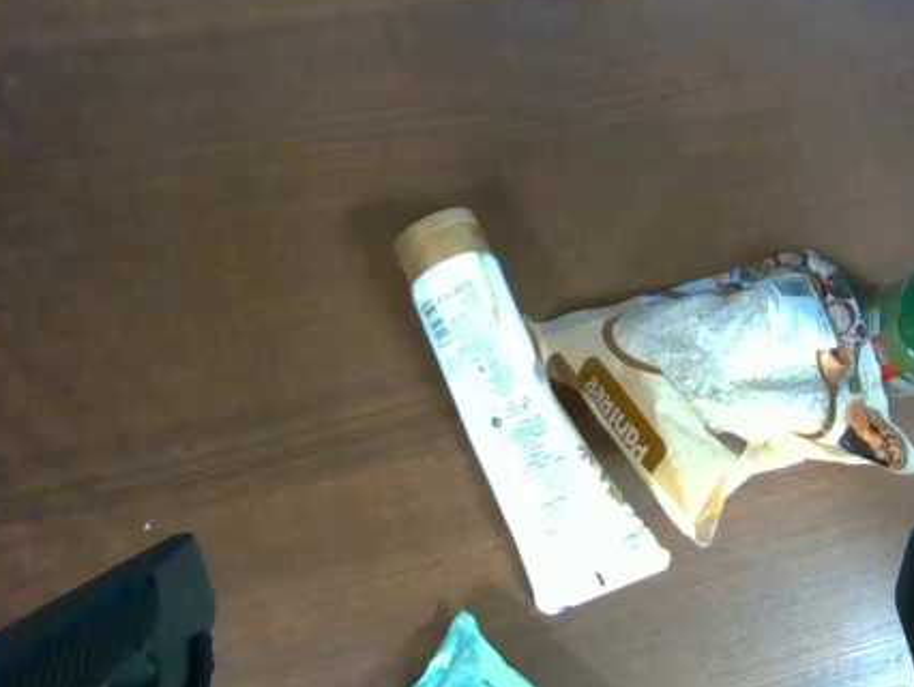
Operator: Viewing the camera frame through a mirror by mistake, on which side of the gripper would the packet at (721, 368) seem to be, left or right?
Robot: left
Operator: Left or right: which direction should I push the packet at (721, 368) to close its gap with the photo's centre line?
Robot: left
